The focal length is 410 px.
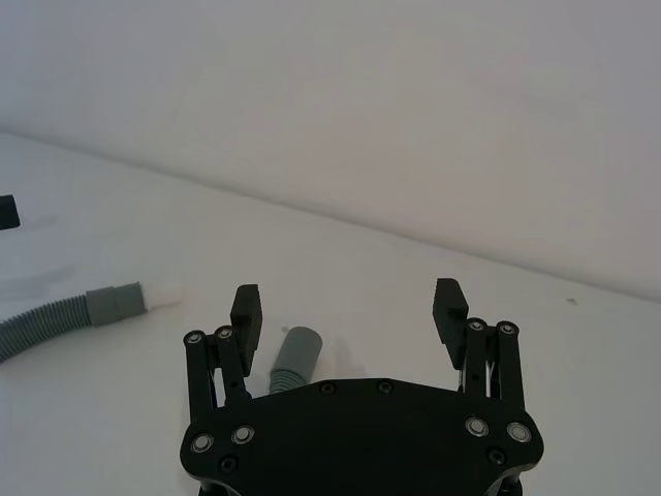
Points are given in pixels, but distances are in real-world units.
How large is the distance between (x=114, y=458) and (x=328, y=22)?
1.159 ft

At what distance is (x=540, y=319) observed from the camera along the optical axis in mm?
353

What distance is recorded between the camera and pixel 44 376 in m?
0.254

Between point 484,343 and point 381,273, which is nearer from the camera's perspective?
point 484,343

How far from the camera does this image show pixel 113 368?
0.866 feet

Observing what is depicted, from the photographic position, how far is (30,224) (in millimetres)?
365

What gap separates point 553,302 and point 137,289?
0.355 metres

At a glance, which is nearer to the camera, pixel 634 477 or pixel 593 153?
pixel 634 477

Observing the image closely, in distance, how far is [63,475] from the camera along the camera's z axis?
0.706 feet

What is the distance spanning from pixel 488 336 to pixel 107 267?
311mm

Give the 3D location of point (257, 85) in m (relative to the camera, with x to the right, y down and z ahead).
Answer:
(-0.073, -0.158, 0.393)

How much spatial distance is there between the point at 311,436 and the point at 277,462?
1.0cm

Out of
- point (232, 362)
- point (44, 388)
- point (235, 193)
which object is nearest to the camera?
point (232, 362)

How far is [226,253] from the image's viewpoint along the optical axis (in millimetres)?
371

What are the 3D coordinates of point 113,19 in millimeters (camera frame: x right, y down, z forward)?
(-215, -224, 393)

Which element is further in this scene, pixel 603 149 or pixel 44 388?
pixel 603 149

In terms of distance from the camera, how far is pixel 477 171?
378mm

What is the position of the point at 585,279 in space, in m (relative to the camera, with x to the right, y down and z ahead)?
(0.257, 0.032, 0.409)

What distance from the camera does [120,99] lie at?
17.53 inches

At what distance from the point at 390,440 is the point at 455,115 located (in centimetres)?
31.7

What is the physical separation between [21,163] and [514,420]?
531 millimetres

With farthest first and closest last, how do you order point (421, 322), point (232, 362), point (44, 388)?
1. point (421, 322)
2. point (44, 388)
3. point (232, 362)

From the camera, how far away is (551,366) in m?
0.316
